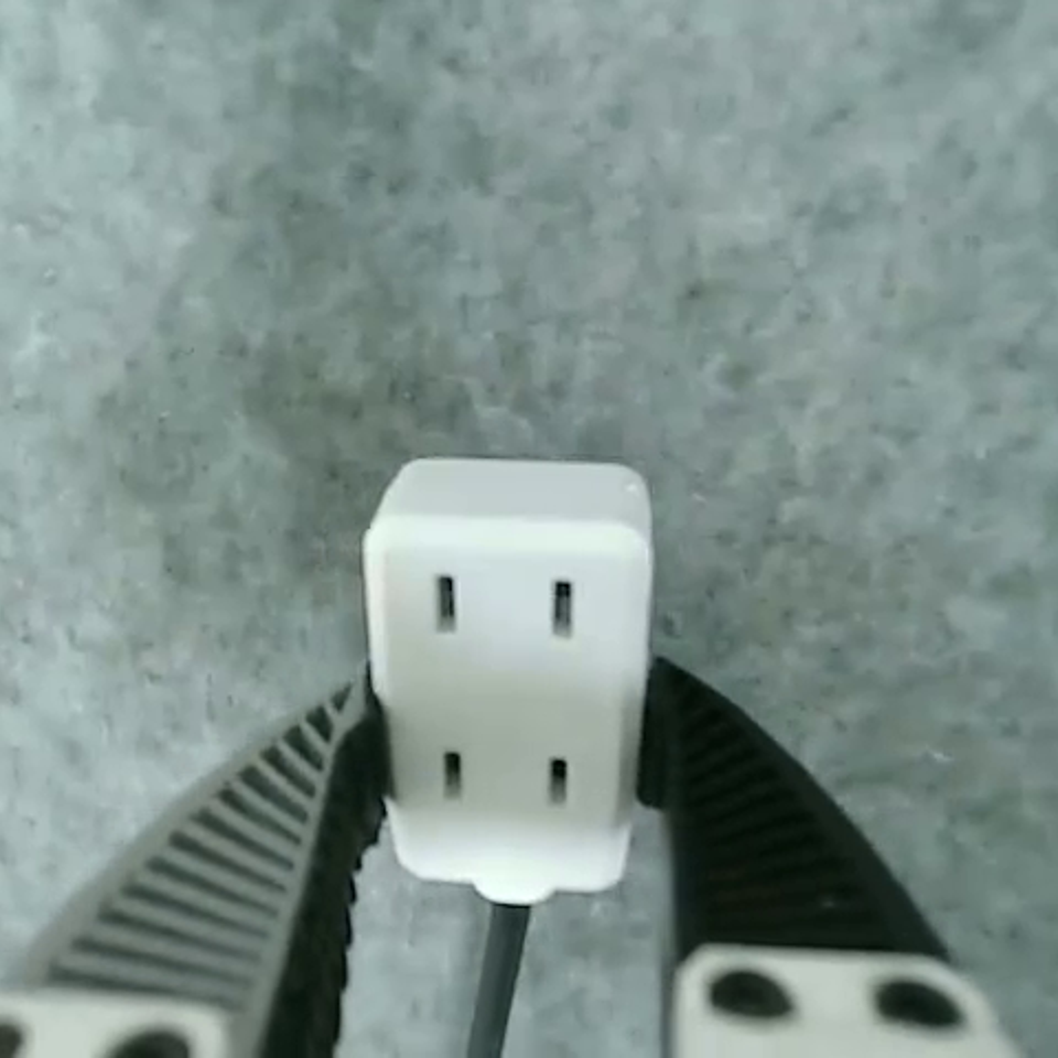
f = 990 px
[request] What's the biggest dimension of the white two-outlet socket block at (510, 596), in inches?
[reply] Around 2.2 in.
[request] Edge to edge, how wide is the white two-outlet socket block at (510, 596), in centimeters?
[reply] Around 3.1 cm.
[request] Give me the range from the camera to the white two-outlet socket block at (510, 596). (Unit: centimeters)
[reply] Around 10.8 cm.
